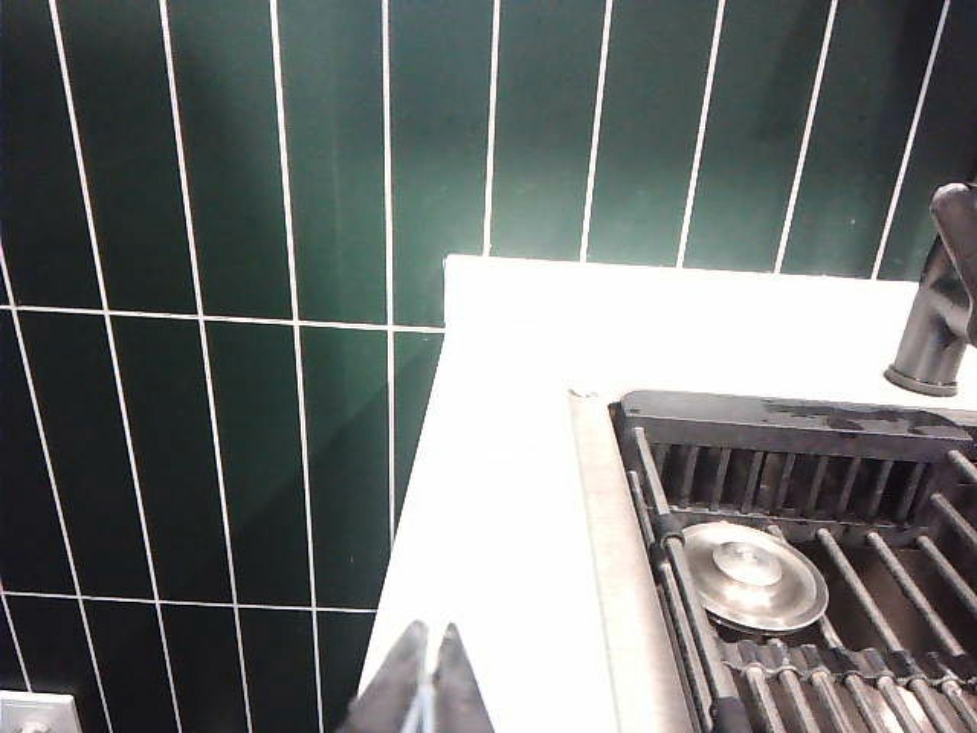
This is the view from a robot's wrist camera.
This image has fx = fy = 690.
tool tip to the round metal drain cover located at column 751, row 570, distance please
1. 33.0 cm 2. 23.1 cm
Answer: 1
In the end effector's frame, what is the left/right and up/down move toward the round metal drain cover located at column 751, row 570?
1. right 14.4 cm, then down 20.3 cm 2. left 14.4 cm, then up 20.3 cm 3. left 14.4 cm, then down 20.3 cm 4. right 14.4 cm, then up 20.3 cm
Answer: 1
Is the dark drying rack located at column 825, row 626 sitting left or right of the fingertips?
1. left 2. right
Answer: 2
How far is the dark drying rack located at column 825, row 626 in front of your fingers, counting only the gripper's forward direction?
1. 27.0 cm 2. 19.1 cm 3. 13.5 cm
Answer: 2
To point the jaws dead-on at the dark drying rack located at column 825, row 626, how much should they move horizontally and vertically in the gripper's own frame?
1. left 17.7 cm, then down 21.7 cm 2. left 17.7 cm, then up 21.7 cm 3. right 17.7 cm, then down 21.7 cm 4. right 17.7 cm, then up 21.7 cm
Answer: 3
